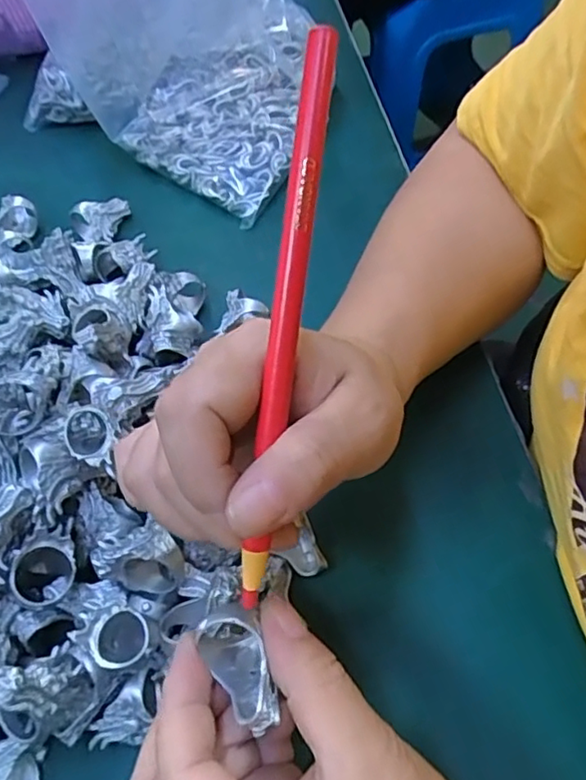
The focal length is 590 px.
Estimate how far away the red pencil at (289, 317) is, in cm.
17.6
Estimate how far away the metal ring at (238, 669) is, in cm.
19.0
